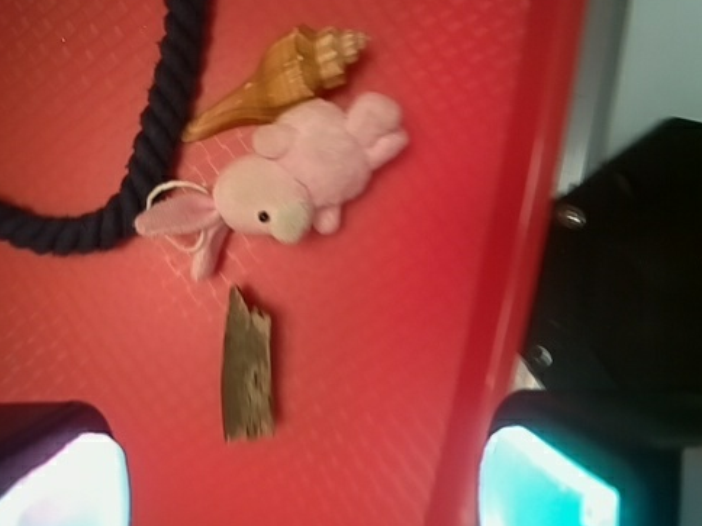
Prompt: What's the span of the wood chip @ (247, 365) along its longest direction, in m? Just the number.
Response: 0.063

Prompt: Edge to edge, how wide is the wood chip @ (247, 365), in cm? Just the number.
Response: 2.2

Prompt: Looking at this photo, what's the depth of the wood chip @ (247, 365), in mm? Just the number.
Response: 205

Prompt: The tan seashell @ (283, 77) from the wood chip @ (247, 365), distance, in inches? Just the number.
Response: 4.7

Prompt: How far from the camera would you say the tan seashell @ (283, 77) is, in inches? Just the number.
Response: 7.2

